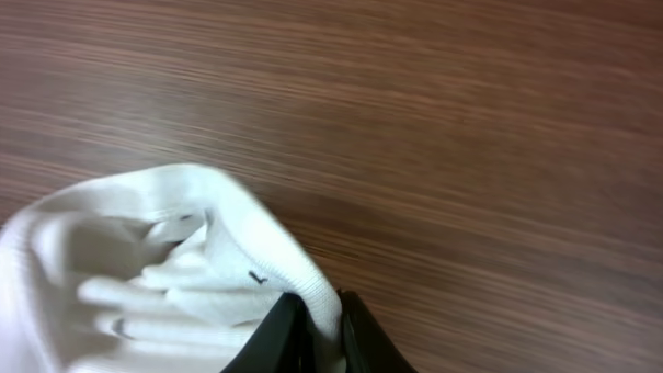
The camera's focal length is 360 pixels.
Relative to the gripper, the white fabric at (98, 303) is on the left.
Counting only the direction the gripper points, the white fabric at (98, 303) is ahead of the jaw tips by 2 centimetres.
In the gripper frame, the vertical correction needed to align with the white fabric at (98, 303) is 2 centimetres down.
